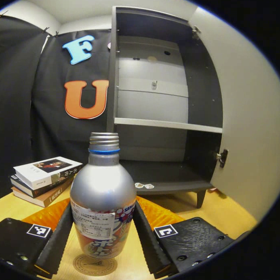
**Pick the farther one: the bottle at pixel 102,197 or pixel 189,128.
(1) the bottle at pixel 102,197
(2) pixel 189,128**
2

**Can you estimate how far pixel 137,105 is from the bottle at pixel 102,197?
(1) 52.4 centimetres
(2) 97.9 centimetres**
1

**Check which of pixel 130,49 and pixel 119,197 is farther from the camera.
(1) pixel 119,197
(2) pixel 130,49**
2

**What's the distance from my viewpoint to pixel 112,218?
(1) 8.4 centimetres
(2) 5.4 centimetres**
1

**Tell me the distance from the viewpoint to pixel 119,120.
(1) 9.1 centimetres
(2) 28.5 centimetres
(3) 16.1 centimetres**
2

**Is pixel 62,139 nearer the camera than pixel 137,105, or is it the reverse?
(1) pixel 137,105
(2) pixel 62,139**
1

